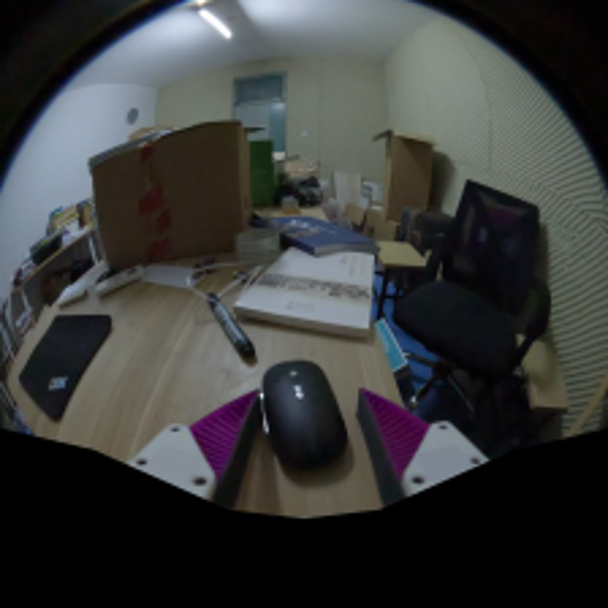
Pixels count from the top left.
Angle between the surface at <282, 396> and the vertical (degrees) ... 66
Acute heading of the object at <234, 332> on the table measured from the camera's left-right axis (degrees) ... 53
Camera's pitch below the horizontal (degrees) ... 34
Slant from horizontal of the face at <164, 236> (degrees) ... 90
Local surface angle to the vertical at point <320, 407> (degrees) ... 72
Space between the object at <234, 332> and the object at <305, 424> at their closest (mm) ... 56
